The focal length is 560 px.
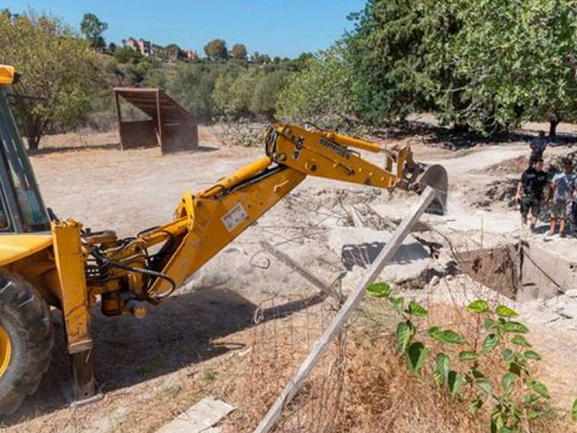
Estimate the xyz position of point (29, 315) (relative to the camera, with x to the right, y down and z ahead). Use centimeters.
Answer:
(-183, 70, 402)

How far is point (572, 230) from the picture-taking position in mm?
9297

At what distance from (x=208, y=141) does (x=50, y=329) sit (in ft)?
63.2

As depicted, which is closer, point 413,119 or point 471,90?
point 471,90

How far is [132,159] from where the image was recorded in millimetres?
17988

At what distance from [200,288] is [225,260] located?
0.56 m

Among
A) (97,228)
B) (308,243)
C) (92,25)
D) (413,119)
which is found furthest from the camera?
(92,25)

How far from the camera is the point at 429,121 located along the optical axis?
2929 cm

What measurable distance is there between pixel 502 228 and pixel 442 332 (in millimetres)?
7893

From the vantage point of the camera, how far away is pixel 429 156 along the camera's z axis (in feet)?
63.8

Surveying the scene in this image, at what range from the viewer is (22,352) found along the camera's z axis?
4030 millimetres

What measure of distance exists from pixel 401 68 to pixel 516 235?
39.8ft

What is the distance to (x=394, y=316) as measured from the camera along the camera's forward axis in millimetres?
3858

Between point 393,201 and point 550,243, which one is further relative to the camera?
point 393,201

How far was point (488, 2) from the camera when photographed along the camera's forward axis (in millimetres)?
8842

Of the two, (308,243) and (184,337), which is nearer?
(184,337)

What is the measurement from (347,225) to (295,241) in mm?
1286

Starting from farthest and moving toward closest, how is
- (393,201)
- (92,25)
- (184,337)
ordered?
(92,25) → (393,201) → (184,337)

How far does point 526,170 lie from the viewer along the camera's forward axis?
993cm

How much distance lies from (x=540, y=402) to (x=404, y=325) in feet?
4.45

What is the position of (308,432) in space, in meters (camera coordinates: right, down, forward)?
(0.12, 1.28, 3.30)

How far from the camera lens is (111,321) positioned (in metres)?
5.87

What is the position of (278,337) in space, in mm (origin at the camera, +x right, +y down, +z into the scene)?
(-89, 1116, 5151)
